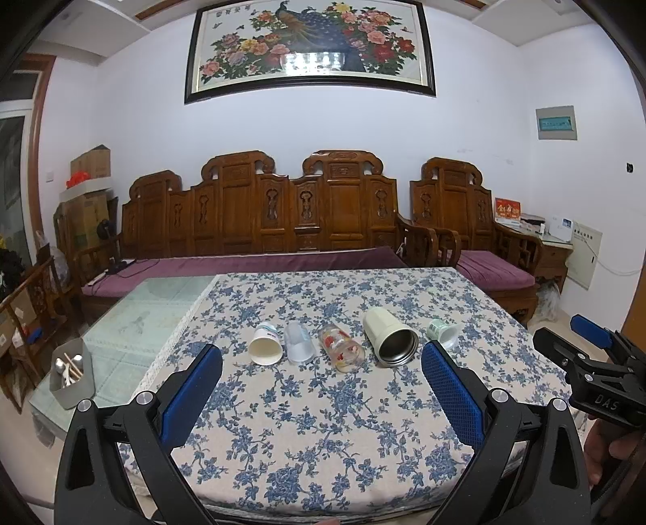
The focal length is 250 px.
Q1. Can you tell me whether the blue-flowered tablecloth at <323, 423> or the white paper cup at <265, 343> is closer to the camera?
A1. blue-flowered tablecloth

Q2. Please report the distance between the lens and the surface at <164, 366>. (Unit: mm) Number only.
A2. 456

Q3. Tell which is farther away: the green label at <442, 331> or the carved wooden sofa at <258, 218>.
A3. carved wooden sofa

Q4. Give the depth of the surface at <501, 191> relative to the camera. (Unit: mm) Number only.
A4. 1516

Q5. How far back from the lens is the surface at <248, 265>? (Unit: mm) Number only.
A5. 1356

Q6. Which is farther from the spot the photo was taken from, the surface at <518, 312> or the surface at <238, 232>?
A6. surface at <238, 232>

